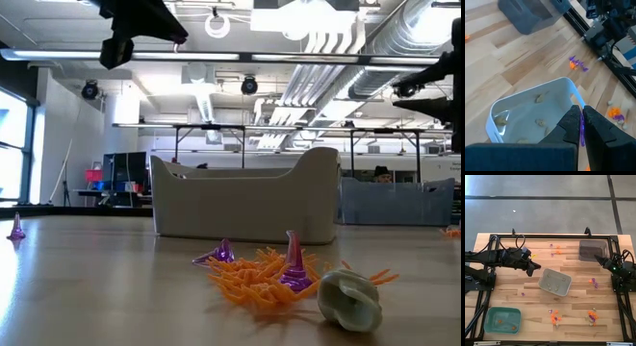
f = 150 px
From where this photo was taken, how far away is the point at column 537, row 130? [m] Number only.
0.352
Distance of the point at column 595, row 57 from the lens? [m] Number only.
0.606
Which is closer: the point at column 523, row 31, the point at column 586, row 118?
point at column 586, row 118
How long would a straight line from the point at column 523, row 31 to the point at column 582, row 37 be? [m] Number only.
0.260
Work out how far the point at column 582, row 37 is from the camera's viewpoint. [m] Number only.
0.603
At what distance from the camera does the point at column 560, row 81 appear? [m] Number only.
0.349
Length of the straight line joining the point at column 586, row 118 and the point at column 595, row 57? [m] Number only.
0.562
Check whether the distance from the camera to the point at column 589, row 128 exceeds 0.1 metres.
no
